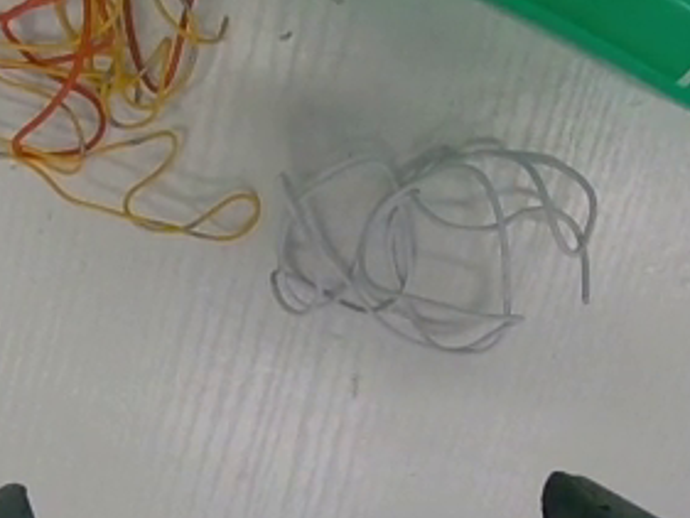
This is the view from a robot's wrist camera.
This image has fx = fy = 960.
What's the depth of point [372, 254] in this frame?
Options: 1090 mm | 280 mm | 552 mm | 142 mm
280 mm
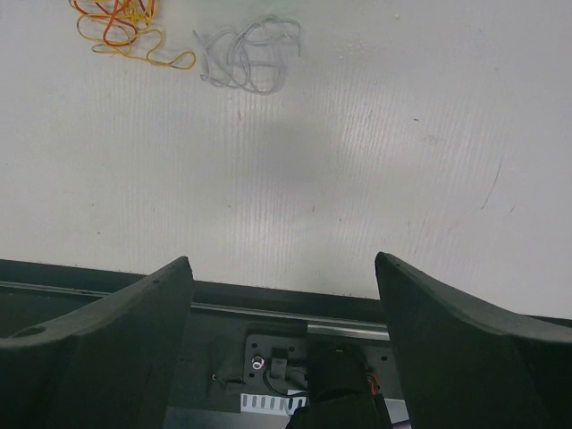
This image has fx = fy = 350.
What's the depth of point [191, 172] in this frame?
Options: 164 mm | 324 mm | 641 mm | 1268 mm
324 mm
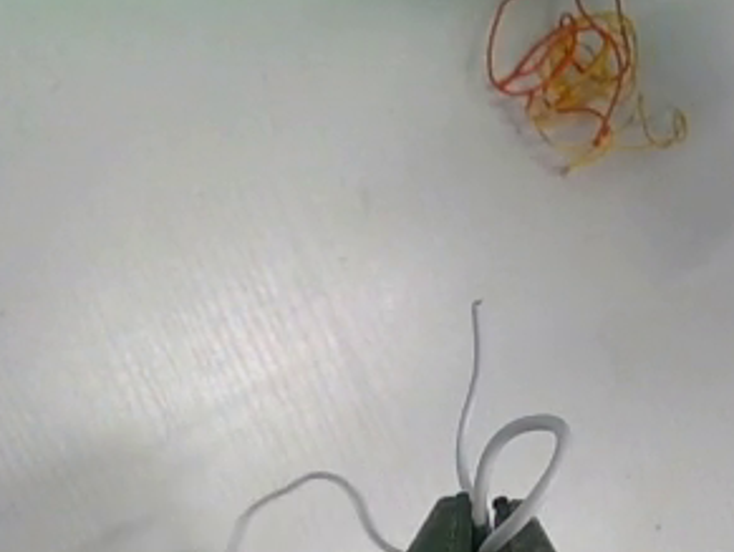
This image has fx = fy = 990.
What's the depth of point [510, 104] in this frame?
Options: 227 mm | 434 mm | 118 mm | 830 mm
434 mm
